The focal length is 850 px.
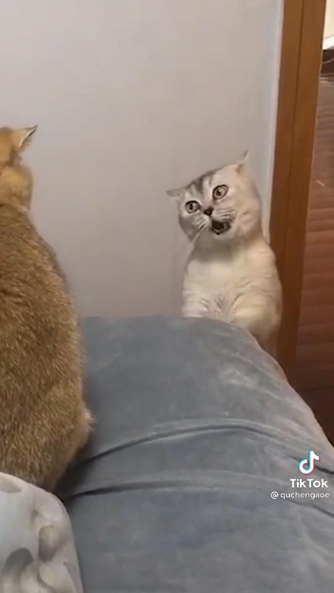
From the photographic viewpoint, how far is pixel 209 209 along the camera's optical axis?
56.8 inches

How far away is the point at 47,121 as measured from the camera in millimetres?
1646

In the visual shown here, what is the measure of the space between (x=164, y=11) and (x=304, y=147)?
0.40m

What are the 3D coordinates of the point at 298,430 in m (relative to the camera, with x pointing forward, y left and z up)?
(1.07, -0.17, -0.17)

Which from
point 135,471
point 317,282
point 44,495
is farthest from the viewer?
point 317,282

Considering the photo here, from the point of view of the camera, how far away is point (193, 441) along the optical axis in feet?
3.42

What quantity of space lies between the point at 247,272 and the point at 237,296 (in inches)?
1.9

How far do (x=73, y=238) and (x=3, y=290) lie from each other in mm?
872

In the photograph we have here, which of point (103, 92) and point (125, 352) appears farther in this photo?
point (103, 92)

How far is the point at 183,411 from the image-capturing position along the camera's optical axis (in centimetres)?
109

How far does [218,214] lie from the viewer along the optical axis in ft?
4.68

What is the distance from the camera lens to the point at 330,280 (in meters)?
2.35

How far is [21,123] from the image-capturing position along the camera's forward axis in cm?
164

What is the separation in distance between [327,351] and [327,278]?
328 mm

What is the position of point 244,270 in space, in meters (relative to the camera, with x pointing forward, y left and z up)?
(1.49, -0.14, 0.05)

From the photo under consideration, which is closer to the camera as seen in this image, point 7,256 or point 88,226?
point 7,256

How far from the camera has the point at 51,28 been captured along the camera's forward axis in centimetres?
158

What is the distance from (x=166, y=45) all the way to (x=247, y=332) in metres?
0.63

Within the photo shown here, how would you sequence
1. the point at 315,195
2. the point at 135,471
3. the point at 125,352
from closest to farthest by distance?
1. the point at 135,471
2. the point at 125,352
3. the point at 315,195

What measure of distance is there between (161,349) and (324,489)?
0.34 m

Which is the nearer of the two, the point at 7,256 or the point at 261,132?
the point at 7,256

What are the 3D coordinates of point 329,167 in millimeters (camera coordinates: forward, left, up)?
(3117, -599, 476)

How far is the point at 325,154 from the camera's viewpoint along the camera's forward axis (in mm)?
3244
